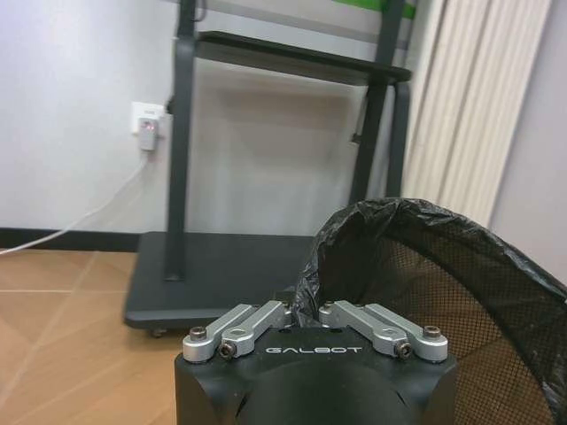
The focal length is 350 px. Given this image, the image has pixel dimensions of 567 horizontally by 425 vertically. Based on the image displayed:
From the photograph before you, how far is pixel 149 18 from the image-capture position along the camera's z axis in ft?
2.880

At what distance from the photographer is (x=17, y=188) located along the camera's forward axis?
3.039ft

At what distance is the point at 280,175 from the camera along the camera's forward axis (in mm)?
1090

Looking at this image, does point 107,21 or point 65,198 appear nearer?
point 107,21

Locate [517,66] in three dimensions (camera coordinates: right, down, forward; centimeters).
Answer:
(67.0, -43.7, 100.1)

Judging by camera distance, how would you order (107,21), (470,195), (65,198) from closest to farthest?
(107,21), (65,198), (470,195)

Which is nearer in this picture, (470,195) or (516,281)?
(516,281)

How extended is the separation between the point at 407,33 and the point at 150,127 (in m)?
0.799

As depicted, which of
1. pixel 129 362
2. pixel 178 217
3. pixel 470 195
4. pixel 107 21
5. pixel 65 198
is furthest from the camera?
pixel 470 195

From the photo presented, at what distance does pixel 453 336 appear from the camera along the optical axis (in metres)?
0.276

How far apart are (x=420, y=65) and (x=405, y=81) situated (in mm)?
178

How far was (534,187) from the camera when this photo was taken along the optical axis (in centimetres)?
102.8

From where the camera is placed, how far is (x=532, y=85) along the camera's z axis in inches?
41.22

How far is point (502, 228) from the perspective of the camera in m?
1.125

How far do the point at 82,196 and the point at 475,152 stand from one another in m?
1.156

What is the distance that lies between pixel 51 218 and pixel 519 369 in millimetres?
1101

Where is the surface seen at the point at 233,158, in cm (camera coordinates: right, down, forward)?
(-15.7, -17.8, 103.6)

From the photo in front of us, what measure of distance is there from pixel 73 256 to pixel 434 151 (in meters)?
1.076

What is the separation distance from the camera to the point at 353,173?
3.447 ft

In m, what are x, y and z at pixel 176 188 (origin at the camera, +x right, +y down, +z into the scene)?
(-0.228, -0.062, 0.726)

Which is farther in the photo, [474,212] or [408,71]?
[474,212]

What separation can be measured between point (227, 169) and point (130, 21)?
447 mm

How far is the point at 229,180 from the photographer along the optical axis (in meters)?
1.054
